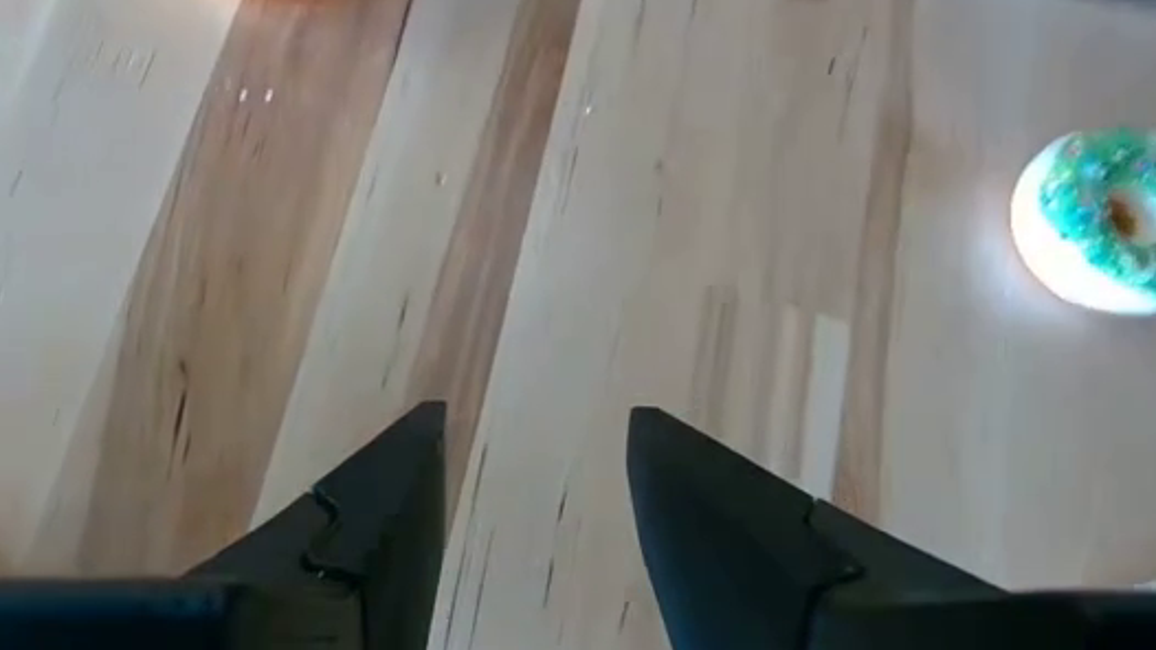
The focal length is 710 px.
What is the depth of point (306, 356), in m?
0.17
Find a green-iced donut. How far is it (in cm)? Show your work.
Location: (1104, 222)
Endpoints: (1098, 130), (1098, 310)
Size in the image = 310 − 130 = 180 px
Physical size ≈ 4.9 cm
Depth = focal length × physical size ÷ size in the image = 710 × 4.9 ÷ 180 = 19.3 cm
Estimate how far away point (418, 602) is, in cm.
8.1
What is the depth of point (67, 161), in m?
0.18
